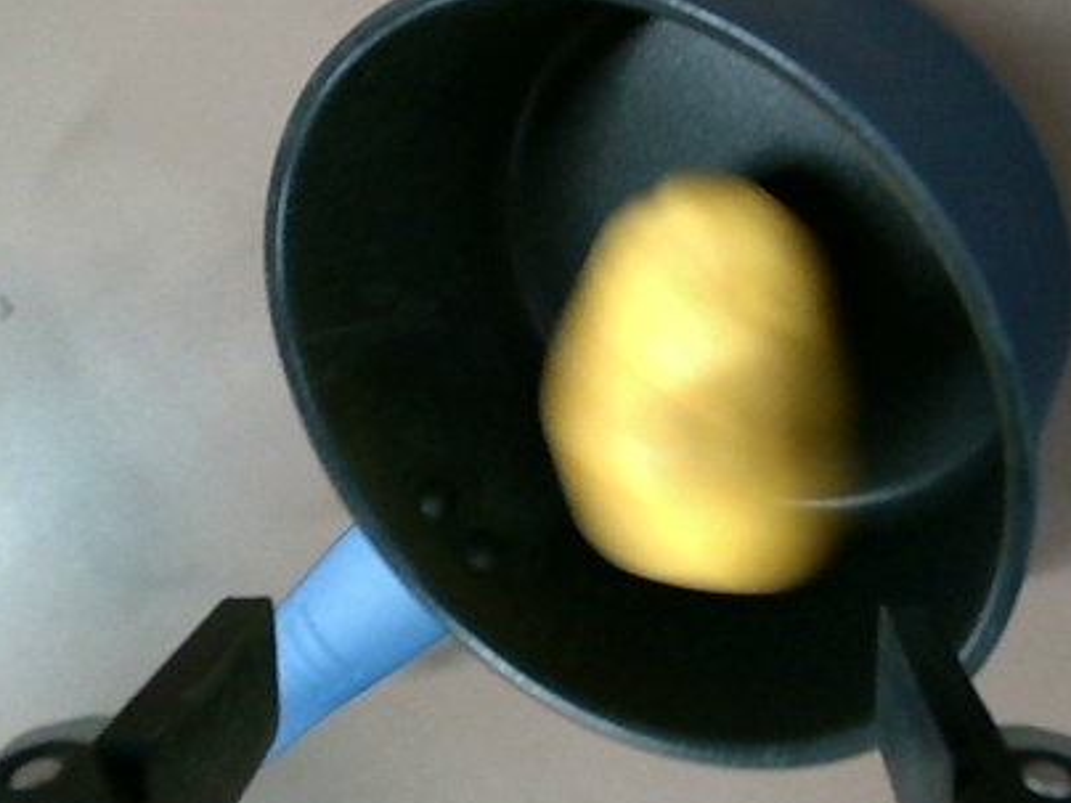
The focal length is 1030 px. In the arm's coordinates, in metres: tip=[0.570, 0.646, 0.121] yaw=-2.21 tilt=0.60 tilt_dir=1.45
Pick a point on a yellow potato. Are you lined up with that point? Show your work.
Yellow potato: pixel (695, 406)
Where the gripper would land if it went straight down: (769, 418)
Gap right in the image: about -0.014 m
Gap up in the image: about 0.003 m
Image right, in the arm's axes = (cos(yaw), sin(yaw)) = (cos(-2.21), sin(-2.21)) = (-0.597, -0.803)
Image up, in the arm's axes = (-sin(yaw), cos(yaw)) = (0.803, -0.597)
Move = gap right * image right + gap up * image up = -0.014 * (-0.597, -0.803) + 0.003 * (0.803, -0.597) = (0.011, 0.009) m
New position = tip + move = (0.570, 0.646) + (0.011, 0.009) = (0.581, 0.655) m
Distance to move = sqrt(0.011^2 + 0.009^2) = 0.014 m
Lined up (within 0.02 m)? 0.014 < 0.02, so yes
